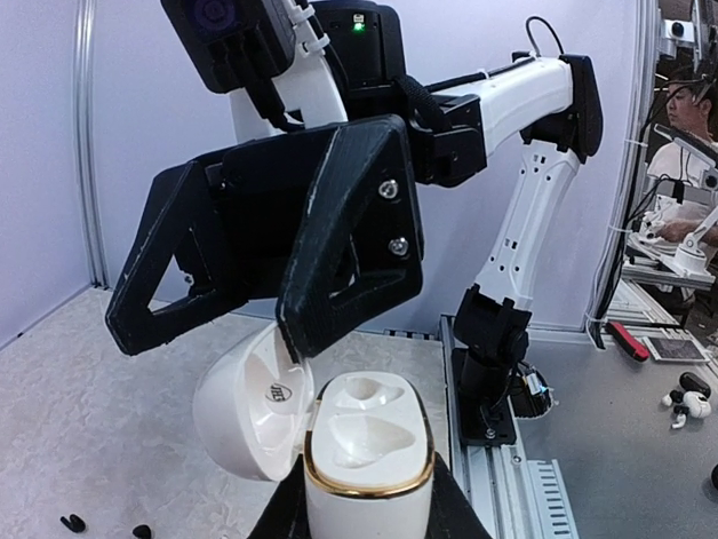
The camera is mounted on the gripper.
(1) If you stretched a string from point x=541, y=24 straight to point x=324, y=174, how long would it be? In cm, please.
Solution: approximately 61 centimeters
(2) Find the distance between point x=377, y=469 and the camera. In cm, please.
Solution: approximately 6 centimeters
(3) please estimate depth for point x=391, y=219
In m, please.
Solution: approximately 0.14 meters
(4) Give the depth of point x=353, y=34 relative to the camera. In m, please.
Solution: approximately 0.20 meters
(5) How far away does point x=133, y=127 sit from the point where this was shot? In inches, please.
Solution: approximately 26 inches
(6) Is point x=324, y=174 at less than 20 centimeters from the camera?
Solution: yes
